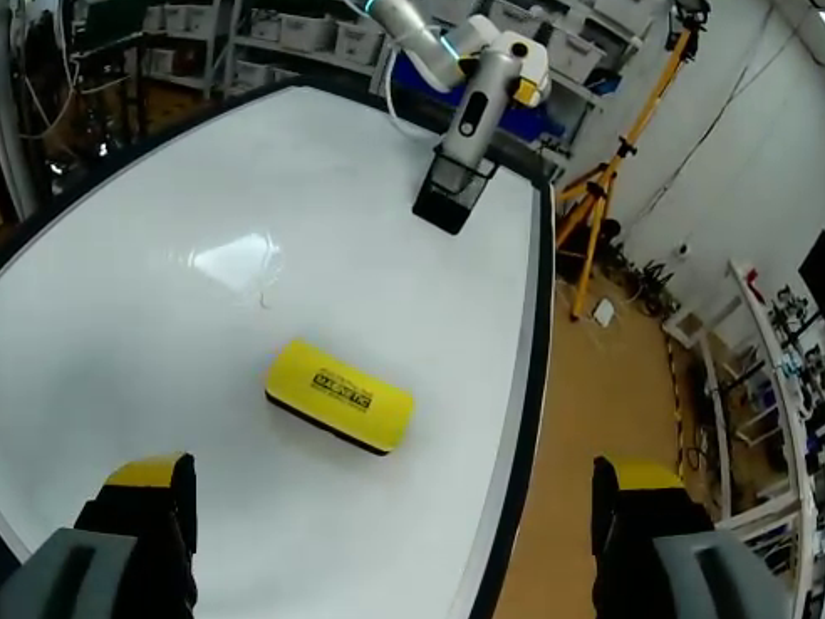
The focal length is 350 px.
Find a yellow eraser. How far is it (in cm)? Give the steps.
Location: (324, 391)
Opposite edges: (272, 365), (404, 430)
Size in the image = √((404 − 272)² + (430 − 365)²) = 147 px
Real size ≈ 11.0 cm
Depth = focal length × real size ÷ size in the image = 350 × 11.0 ÷ 147 = 26.2 cm
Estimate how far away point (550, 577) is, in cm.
87.2
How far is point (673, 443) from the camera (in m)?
1.380
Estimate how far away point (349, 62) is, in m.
1.680
